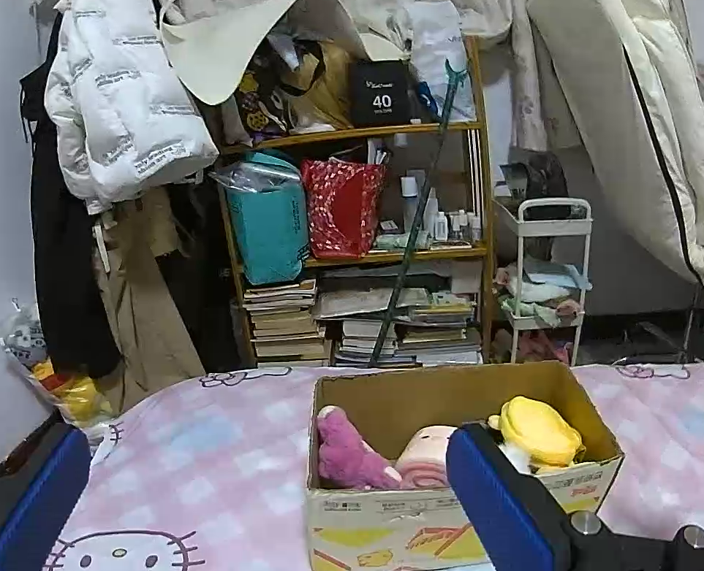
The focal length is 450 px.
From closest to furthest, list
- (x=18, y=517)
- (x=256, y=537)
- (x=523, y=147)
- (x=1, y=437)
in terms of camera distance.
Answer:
(x=18, y=517), (x=256, y=537), (x=1, y=437), (x=523, y=147)

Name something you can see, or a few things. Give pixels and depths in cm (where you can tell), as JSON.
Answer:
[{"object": "purple plush", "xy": [345, 458], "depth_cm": 35.2}, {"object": "pink round plush", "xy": [425, 458], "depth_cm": 37.0}, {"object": "crowded bookshelf", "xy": [363, 264], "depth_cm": 121.6}, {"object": "cream folded mattress", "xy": [641, 118]}, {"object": "open cardboard box", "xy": [392, 527], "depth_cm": 28.6}, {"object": "yellow plush", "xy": [539, 436], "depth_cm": 33.1}]

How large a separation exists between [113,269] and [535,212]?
1011mm

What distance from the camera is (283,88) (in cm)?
104.2

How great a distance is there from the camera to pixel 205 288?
1.245 m

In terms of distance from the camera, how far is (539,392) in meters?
0.415

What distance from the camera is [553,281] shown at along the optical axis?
3.506 feet

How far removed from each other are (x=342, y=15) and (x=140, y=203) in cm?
70.8

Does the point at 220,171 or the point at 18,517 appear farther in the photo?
the point at 220,171

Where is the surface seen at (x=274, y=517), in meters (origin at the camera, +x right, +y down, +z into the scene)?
(-0.065, 0.215, 0.375)

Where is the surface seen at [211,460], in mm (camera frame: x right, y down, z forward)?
(-152, 197, 461)

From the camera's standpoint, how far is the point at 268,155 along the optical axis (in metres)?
1.080

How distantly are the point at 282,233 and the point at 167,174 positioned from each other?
0.340 metres

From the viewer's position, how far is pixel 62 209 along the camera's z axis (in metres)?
0.891

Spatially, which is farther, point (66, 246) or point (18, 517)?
point (66, 246)

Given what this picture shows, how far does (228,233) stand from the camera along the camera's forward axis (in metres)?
1.124

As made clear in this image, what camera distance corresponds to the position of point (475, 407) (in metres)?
0.418

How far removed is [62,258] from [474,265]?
1.065 m
